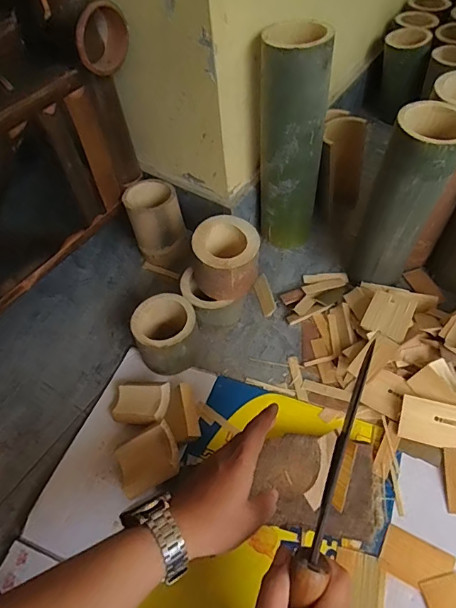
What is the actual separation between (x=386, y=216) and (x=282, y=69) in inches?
9.01

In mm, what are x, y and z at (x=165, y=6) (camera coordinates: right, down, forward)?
(-75, -360, 519)

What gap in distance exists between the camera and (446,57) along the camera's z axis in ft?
2.720

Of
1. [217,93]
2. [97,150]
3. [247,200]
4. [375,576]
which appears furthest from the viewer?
[247,200]

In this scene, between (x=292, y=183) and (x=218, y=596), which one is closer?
(x=218, y=596)

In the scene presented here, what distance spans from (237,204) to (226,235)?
0.443 feet

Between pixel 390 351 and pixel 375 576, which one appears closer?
pixel 375 576

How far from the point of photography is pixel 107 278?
2.472 ft

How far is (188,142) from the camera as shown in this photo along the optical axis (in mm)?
666

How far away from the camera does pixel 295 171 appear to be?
64.3cm

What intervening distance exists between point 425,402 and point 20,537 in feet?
1.676

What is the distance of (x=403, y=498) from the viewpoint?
1.649 feet

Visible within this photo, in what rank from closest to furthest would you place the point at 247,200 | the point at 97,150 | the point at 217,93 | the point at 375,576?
1. the point at 375,576
2. the point at 217,93
3. the point at 97,150
4. the point at 247,200

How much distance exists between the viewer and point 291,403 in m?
0.579

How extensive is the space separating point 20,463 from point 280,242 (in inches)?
20.58

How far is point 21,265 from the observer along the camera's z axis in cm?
63.3

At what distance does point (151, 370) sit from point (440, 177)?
0.449 meters

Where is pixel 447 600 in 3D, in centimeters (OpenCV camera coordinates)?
(22.5, 30.5, 44.2)

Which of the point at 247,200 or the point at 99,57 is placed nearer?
the point at 99,57

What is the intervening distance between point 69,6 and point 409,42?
68.2 centimetres

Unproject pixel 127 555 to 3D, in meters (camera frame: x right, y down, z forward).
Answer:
(-0.079, 0.198, 0.339)

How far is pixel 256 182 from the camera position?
0.722 metres

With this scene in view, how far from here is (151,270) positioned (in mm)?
764
